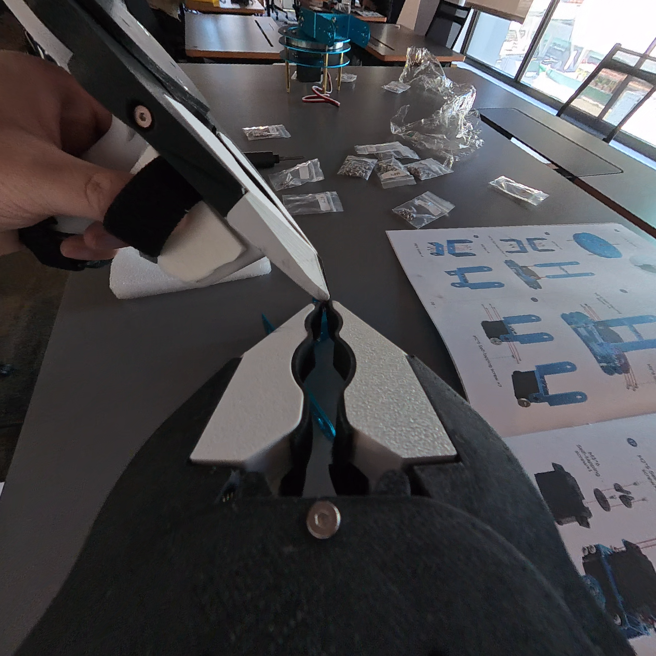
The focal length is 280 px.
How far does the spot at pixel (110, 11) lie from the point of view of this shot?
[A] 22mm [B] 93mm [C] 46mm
B
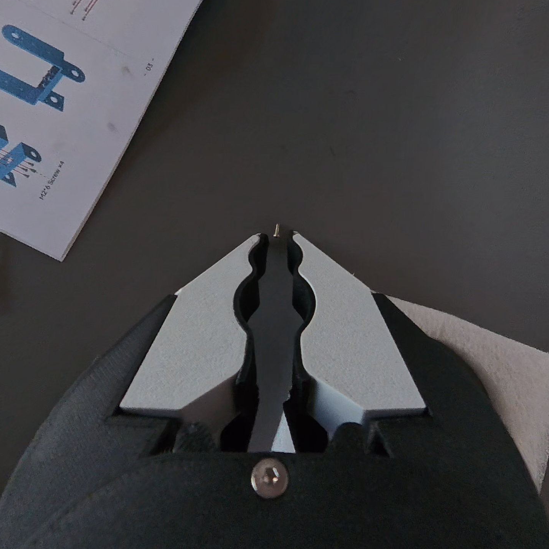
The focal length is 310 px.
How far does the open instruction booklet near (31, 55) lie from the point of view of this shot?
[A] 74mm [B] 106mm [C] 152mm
C
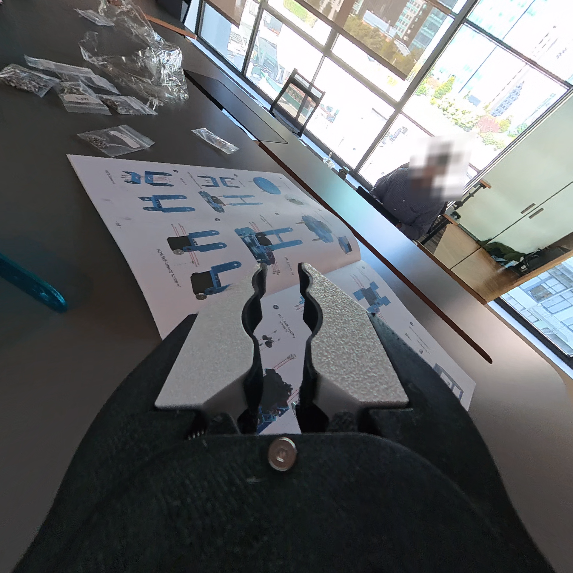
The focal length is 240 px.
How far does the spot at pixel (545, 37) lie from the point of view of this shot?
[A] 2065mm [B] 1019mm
A
